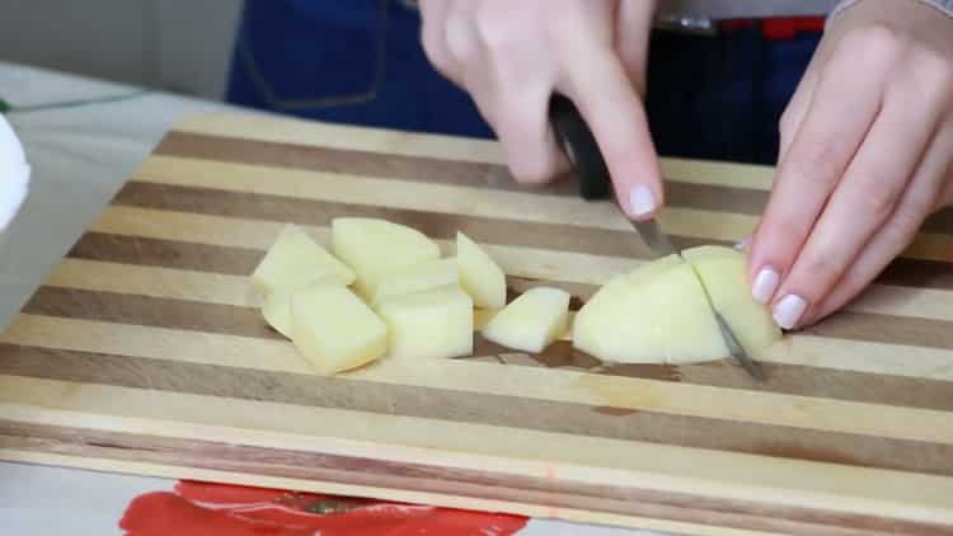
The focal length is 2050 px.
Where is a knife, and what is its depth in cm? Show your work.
Pixel: (600, 188)
Edges: (549, 104), (760, 379)
Size in the image = √((760 - 549)² + (379 - 104)²) = 347 px
Actual size ≈ 12.7 cm
Depth = focal length · actual size / size in the image = 2050 · 12.7 / 347 = 75.0 cm
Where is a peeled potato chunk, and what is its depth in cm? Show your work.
Pixel: (651, 318)
Edges: (574, 323), (713, 315)
Size in the image = √((713 - 574)² + (323 - 315)²) = 139 px
Actual size ≈ 4.7 cm
Depth = focal length · actual size / size in the image = 2050 · 4.7 / 139 = 69.3 cm
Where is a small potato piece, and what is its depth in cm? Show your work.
Pixel: (379, 249)
Edges: (334, 245), (439, 254)
Size in the image = √((439 - 334)² + (254 - 245)²) = 105 px
Actual size ≈ 3.7 cm
Depth = focal length · actual size / size in the image = 2050 · 3.7 / 105 = 72.2 cm
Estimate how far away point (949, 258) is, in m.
0.761
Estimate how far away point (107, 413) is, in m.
0.653
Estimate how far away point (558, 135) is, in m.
0.759
